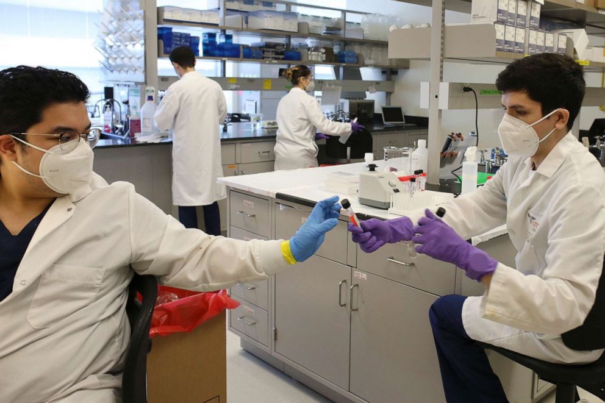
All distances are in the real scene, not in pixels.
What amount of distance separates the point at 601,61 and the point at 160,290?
2.85 meters

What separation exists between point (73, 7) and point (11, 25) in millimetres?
592

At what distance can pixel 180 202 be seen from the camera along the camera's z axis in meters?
4.16

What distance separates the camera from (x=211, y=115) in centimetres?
411

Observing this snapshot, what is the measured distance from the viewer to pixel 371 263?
6.97ft

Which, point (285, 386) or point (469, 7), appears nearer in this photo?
point (285, 386)

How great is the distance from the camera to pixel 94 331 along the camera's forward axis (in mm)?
1277

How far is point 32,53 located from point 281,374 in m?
4.10

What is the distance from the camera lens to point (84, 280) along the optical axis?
126 cm

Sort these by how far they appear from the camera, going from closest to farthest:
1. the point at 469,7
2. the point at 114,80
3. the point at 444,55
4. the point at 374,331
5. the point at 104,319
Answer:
the point at 104,319 → the point at 374,331 → the point at 444,55 → the point at 469,7 → the point at 114,80

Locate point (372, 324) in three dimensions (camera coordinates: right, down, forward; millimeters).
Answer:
(271, 475, 2154)

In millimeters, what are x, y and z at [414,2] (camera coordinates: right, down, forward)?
(603, -1072, 2998)

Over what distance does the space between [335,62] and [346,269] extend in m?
4.28

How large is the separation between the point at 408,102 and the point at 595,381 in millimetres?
5559

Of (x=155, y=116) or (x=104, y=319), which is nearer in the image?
(x=104, y=319)

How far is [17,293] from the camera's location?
46.6 inches

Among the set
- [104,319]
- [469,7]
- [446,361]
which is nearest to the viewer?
[104,319]

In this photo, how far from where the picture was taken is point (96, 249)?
1281mm

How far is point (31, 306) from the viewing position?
1.21 metres

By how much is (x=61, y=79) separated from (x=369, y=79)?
5969mm

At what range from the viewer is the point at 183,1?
5.98m

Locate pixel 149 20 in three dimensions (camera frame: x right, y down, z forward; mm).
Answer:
(-1258, -1491, 4578)

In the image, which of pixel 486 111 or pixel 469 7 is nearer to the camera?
pixel 469 7
